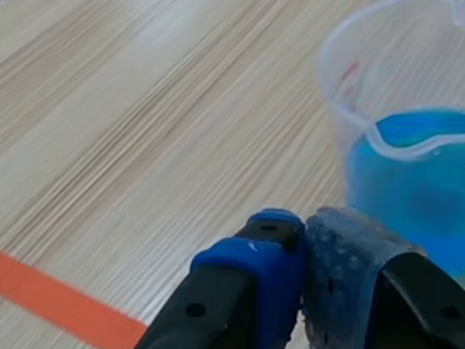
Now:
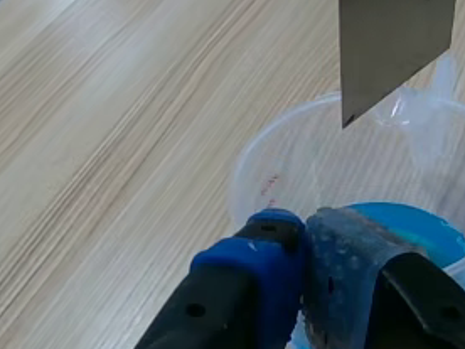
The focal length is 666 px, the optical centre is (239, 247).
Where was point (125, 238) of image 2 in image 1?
[202, 138]
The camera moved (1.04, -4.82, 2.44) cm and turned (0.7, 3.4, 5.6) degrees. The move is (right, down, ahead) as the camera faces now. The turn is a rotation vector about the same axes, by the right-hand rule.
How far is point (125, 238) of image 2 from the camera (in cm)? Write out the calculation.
Match in image 1: (202, 138)
Lens distortion: small
With the camera's turn undone = (202, 138) rotated by (-0.7, -3.4, -5.6) degrees = (152, 152)
Shift in y = 152 - 238 = -86 px
Pixels from centre = 152 - 247 = -95 px
Depth = (focal length * move down - pixels from centre * move ahead) / shift = (666 * (-4.82) - (-95) * 2.44) / (-86) = (-3210.12 - (-231.8)) / (-86) = -2978.32 / (-86) = 34.6 cm
